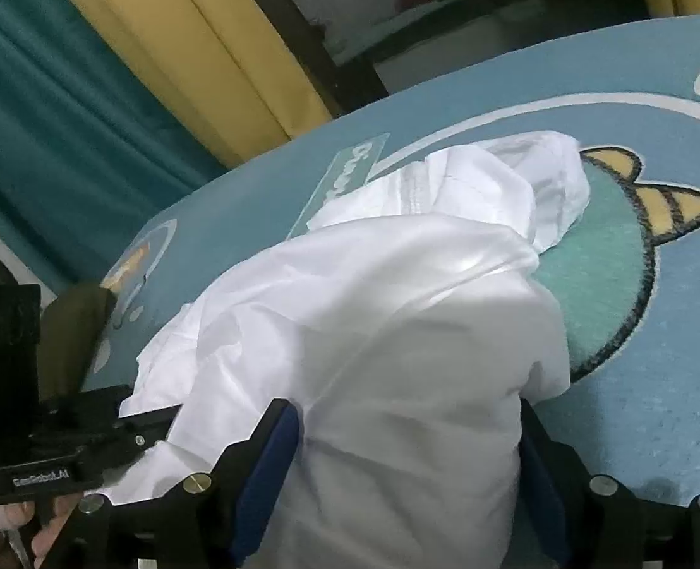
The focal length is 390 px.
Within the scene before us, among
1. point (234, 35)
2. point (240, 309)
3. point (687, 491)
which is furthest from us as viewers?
point (234, 35)

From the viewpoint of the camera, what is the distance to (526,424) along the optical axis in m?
0.09

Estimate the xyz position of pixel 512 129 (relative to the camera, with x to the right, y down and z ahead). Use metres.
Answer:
(0.104, -0.105, 0.227)

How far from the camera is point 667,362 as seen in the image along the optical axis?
0.278 feet

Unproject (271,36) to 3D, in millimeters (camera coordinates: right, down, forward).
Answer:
(-122, -350, 460)

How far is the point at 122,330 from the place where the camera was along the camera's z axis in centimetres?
40.2

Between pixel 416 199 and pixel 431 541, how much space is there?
0.425 feet

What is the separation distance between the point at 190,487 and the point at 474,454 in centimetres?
6.8

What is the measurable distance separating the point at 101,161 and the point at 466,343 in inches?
32.52

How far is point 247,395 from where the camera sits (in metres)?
0.13

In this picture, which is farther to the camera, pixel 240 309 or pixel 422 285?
pixel 240 309

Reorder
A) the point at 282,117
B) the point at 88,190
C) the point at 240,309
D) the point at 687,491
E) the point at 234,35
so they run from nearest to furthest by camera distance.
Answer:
the point at 687,491
the point at 240,309
the point at 234,35
the point at 282,117
the point at 88,190

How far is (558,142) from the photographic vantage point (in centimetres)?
13.8

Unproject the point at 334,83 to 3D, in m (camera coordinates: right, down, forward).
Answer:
(-0.041, -0.402, 0.704)

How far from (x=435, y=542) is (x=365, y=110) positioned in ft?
1.49

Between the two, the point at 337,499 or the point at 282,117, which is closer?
the point at 337,499

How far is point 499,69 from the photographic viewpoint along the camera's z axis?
32.2 cm

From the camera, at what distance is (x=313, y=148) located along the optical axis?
437 millimetres

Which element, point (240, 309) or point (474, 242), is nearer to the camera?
point (474, 242)

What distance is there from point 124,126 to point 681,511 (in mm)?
758

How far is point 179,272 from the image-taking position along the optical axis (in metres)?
0.40

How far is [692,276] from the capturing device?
9.4 centimetres

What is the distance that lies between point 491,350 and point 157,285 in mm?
422
